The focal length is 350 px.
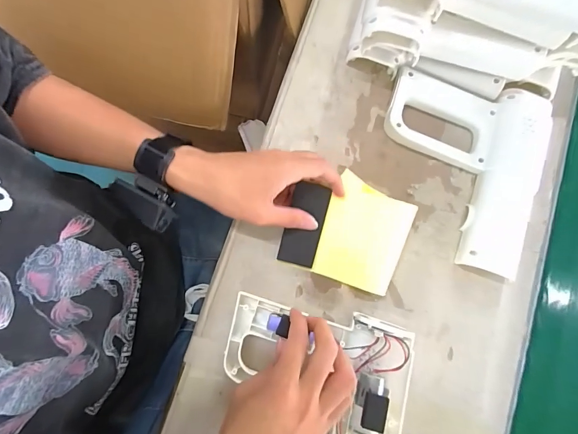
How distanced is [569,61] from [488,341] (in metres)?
0.305

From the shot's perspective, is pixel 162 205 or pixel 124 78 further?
pixel 124 78

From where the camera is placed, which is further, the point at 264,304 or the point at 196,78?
the point at 196,78

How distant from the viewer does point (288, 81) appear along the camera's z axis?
424 millimetres

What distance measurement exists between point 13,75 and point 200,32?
18.6 centimetres

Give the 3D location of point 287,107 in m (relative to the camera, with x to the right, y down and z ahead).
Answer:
(-0.002, -0.132, 0.416)

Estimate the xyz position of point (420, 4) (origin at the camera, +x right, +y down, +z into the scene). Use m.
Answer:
(0.127, -0.205, 0.336)

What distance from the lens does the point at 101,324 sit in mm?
369

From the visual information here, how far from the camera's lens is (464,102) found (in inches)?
16.08

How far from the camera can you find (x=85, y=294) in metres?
0.341

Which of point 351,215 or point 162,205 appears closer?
point 162,205

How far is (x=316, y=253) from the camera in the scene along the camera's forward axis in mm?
387

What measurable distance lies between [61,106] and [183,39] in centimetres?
14.7

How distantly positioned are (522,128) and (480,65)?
85 millimetres

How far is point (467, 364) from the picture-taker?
0.384 meters

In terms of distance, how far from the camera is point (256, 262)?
394 millimetres

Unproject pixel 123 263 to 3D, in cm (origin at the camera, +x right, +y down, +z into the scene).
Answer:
(-19.3, 5.4, 40.3)

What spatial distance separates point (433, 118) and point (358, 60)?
115 mm

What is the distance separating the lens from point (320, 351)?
0.976 ft

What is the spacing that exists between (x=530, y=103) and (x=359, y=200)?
219 millimetres

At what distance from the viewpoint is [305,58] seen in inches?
16.84
